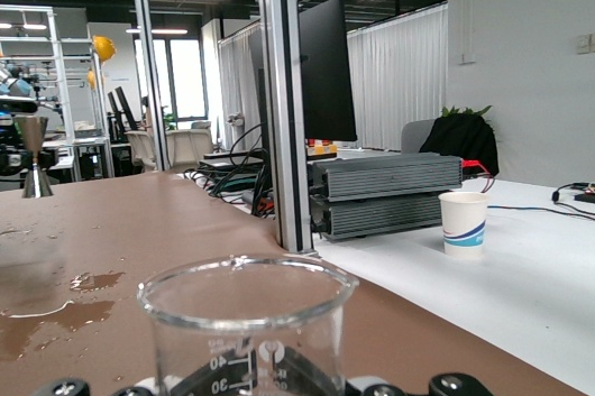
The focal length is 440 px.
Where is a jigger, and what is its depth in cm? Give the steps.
Location: (30, 125)
Endpoints: (30, 116), (36, 196)
Span in pixels = sqrt((36 - 30)^2 + (196 - 116)^2) = 80 px
True span ≈ 11.5 cm
Depth = focal length * true span / span in pixels = 440 * 11.5 / 80 = 63.2 cm
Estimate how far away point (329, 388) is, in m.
0.109
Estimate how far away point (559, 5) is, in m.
3.239
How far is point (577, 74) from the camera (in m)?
3.184
